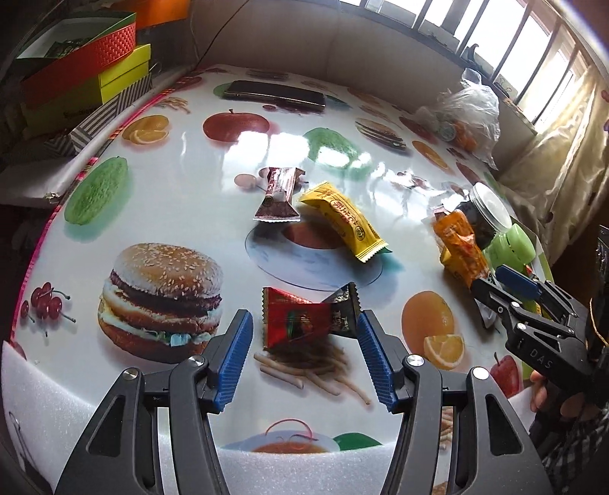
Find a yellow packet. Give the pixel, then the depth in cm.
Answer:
[345, 221], 17.9 cm

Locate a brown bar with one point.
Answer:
(280, 192)

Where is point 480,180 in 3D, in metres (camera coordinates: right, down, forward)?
(0.385, -0.163, 0.378)

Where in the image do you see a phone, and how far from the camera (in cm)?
(274,95), 30.3 cm

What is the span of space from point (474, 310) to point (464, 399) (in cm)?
18.2

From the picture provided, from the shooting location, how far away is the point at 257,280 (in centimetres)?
15.8

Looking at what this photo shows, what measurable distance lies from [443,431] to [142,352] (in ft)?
0.76

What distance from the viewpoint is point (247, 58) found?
0.39m

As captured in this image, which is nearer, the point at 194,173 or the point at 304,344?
the point at 304,344

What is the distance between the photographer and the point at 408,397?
0.06 meters

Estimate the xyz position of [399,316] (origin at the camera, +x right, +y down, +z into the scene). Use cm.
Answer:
(7.6, 4.7, 16.9)

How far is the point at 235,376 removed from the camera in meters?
0.08

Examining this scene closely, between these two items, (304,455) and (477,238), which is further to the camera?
(477,238)

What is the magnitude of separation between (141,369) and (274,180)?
0.17 metres

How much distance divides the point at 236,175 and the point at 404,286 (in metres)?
0.18

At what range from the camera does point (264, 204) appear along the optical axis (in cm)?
17.8

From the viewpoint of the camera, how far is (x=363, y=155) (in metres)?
0.27

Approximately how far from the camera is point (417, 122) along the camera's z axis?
432mm

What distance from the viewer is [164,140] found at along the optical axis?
8.19 inches

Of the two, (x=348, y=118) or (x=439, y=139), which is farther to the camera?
(x=439, y=139)
